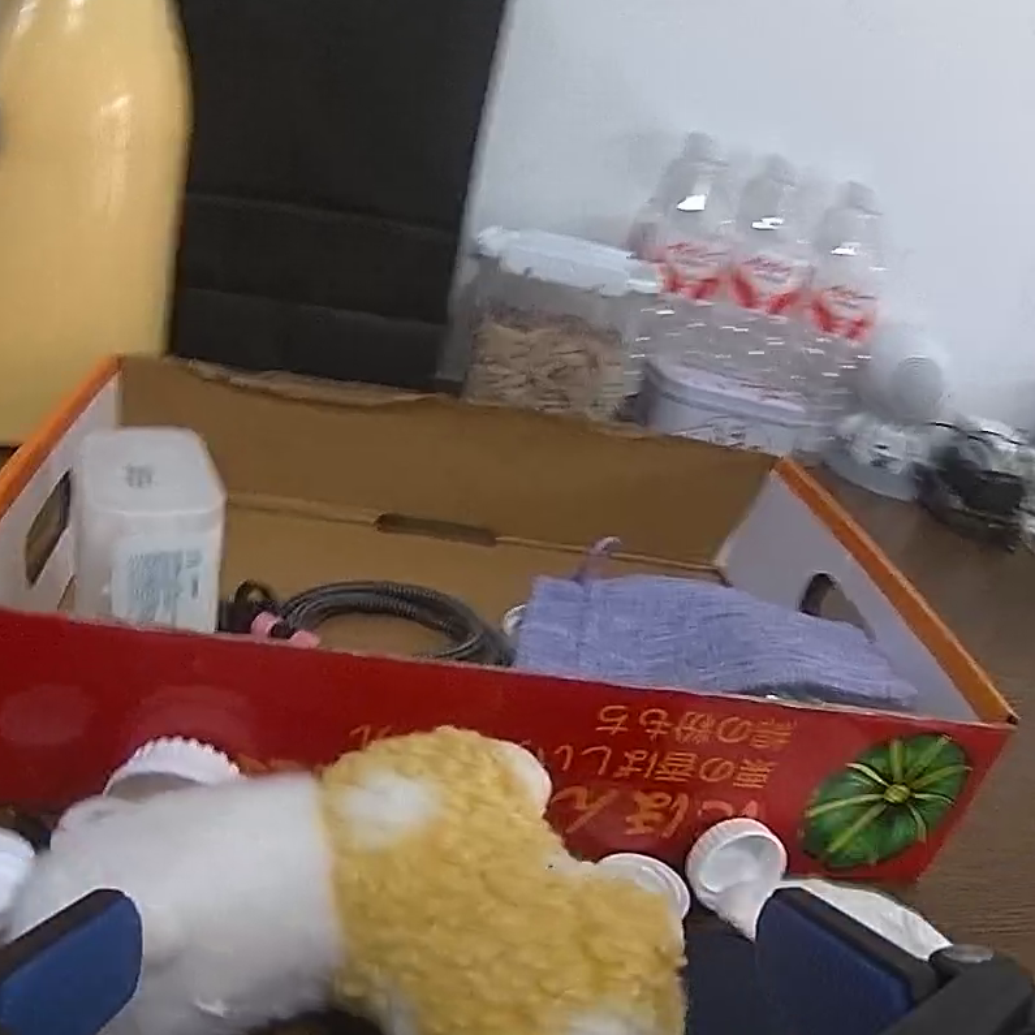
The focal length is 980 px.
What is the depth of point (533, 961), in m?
0.16
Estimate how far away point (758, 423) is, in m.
0.62
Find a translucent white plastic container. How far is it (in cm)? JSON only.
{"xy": [149, 495], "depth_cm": 26.9}
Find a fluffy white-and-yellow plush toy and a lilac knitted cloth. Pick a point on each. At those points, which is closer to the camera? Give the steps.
Fluffy white-and-yellow plush toy: pixel (402, 883), depth ~ 18.0 cm
Lilac knitted cloth: pixel (641, 630), depth ~ 35.8 cm
Depths: 18.0 < 35.8
Closer: fluffy white-and-yellow plush toy
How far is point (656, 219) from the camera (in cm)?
64.5
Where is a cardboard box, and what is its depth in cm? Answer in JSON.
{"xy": [474, 501], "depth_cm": 46.6}
